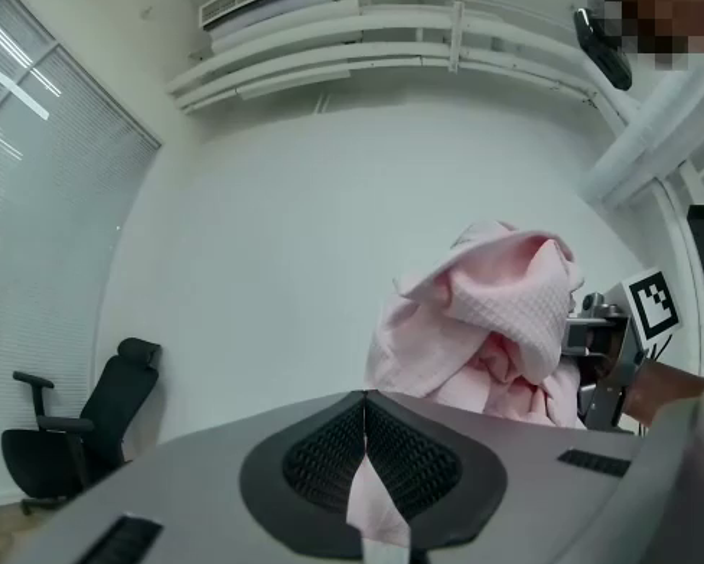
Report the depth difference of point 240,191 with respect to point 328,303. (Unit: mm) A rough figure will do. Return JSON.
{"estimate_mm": 298}
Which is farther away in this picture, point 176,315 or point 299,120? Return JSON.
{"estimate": "point 299,120"}
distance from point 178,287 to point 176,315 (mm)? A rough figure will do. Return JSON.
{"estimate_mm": 166}
